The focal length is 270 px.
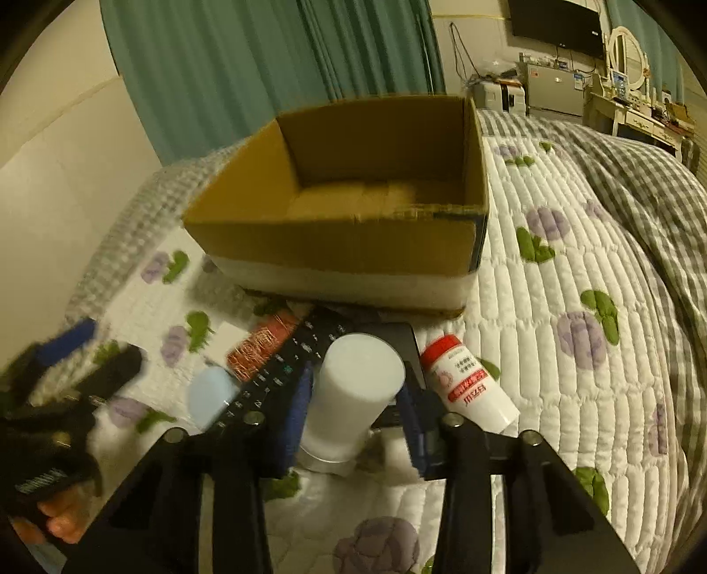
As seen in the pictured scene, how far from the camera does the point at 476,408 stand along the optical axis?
0.14 meters

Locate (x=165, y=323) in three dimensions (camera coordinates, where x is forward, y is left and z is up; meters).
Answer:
(0.247, 0.205, -0.030)

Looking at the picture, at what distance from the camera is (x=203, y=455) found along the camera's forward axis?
0.06 m

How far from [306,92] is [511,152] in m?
1.83

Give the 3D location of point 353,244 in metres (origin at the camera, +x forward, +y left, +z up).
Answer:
(0.148, 0.000, 0.029)

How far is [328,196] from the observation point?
0.32m

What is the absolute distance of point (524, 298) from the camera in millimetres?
193

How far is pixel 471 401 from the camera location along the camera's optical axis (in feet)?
0.47

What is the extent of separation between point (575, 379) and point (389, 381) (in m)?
0.15

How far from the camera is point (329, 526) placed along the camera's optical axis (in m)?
0.11

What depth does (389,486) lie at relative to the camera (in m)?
0.14

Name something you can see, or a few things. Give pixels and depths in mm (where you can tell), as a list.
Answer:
- pale blue earbud case (212, 395): 179 mm
- red-capped white bottle (469, 382): 150 mm
- white cylinder (354, 389): 98 mm
- open cardboard box (349, 247): 151 mm
- black remote (283, 371)
- red packet (263, 342): 201 mm

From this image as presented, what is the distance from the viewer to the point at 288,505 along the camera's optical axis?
12.4 centimetres

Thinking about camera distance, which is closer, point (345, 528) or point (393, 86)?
point (345, 528)

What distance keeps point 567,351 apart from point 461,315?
0.304 ft

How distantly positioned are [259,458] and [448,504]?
5.0cm

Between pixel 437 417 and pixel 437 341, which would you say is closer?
pixel 437 417

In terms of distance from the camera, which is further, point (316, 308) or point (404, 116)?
point (404, 116)
